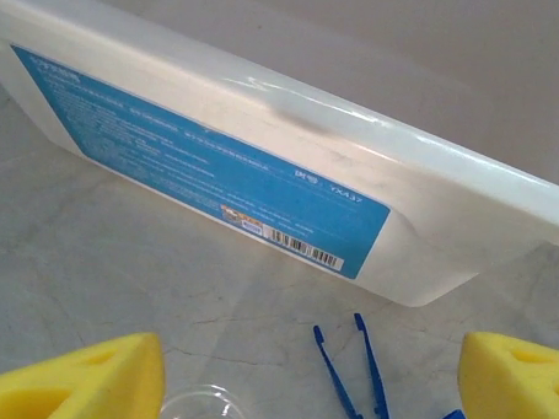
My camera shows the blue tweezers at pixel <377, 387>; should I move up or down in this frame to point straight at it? down
